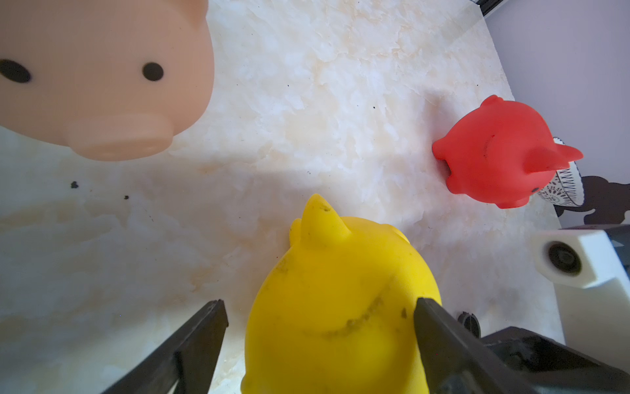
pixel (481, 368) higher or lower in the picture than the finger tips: lower
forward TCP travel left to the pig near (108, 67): 3cm
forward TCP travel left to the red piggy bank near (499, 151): 17cm
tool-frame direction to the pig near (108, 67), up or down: up
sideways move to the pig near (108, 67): left: 8cm
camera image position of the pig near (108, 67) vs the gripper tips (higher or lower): higher
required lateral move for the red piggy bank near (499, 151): right
